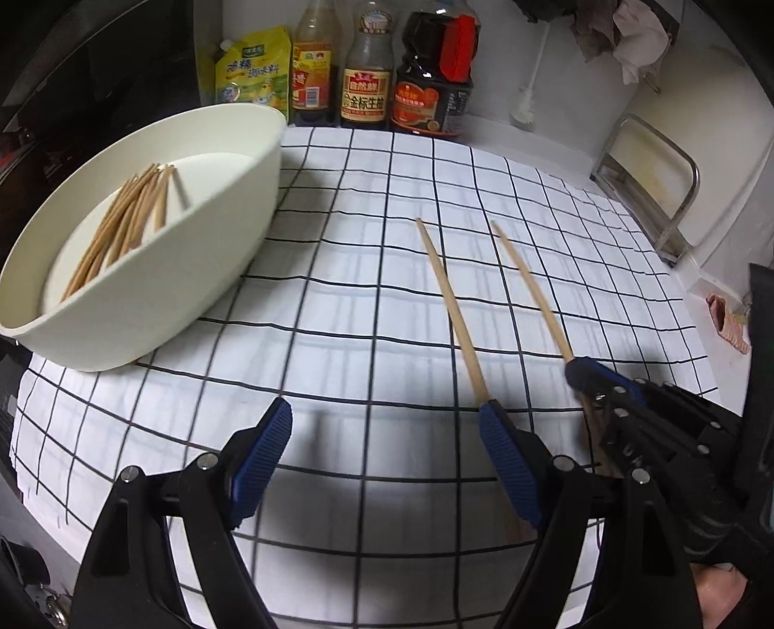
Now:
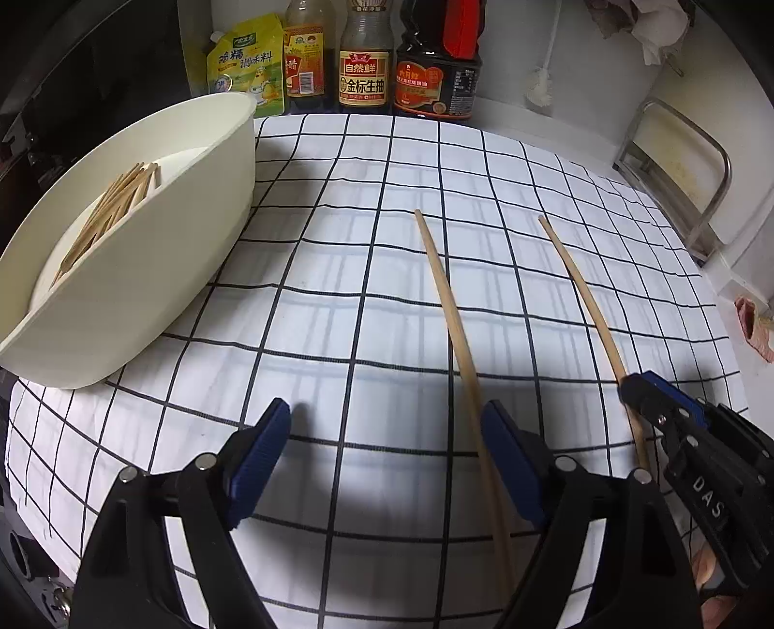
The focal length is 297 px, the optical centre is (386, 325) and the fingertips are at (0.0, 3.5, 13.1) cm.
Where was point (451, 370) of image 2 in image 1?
[452, 344]
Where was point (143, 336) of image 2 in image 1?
[178, 321]
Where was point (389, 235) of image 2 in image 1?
[396, 239]
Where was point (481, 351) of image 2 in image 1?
[475, 330]
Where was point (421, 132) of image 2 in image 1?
[417, 148]
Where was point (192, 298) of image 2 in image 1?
[227, 288]
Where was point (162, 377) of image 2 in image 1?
[200, 355]
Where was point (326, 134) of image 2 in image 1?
[333, 147]
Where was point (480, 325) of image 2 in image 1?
[474, 311]
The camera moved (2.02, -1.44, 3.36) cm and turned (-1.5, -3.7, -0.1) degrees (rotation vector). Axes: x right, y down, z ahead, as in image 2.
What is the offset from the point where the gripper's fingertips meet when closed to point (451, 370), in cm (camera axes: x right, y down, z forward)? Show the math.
In image 1: (452, 344)
Lens distortion: small
Without the rotation = (452, 344) rotated by (1.5, 3.7, 0.1) degrees = (472, 337)
Parallax in y = 337 − 370 = -33 px
Pixels from centre = 337 − 325 = 12 px
Depth = (focal length × move down − pixels from centre × move ahead) ÷ parallax = (297 × (-1.44) − 12 × 3.36) ÷ (-33) = (-427.68 − 40.32) ÷ (-33) = -468 ÷ (-33) = 14.2 cm
Right of the camera = (x − centre x) × depth ÷ focal length = (451 − 386) × 14.2 ÷ 297 = 3.1 cm
Down from the camera = (y − centre y) × depth ÷ focal length = (370 − 325) × 14.2 ÷ 297 = 2.2 cm
From the fingertips = (right, down, depth) − fingertips = (3.1, 2.2, 14.2) − (0.0, 3.5, 13.1) = (3.1, -1.3, 1.1) cm
Would closing now pinch that exact spot? maybe
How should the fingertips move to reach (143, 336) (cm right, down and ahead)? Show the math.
In image 1: (178, 321)
Lens distortion: too large to triangulate
Depth ≈ 11.5 cm
Right of the camera ≈ -12.5 cm
Down from the camera ≈ 0.6 cm
From the fingertips = (right, down, depth) − fingertips = (-12.5, 0.6, 11.5) − (0.0, 3.5, 13.1) = (-12.5, -2.9, -1.6) cm
Would closing now pinch that exact spot? no
